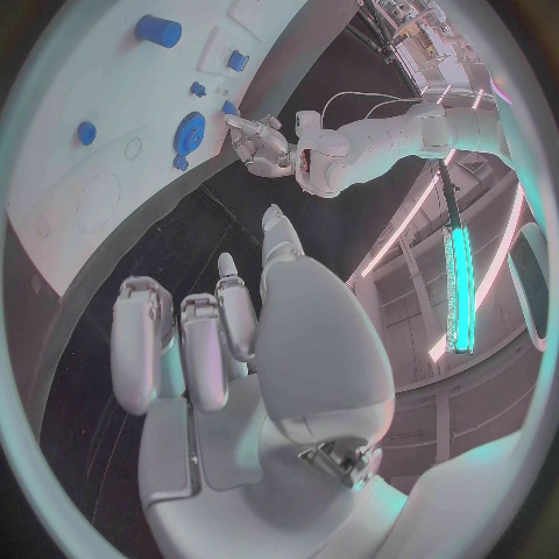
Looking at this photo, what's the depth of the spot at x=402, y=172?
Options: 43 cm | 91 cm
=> 91 cm
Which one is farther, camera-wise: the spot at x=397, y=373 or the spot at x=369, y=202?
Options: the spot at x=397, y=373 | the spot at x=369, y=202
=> the spot at x=397, y=373
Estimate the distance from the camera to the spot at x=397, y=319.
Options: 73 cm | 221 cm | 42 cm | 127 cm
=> 221 cm
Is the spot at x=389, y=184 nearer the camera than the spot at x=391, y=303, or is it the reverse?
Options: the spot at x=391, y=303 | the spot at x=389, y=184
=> the spot at x=389, y=184
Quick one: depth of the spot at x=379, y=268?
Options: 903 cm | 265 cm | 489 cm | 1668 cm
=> 265 cm
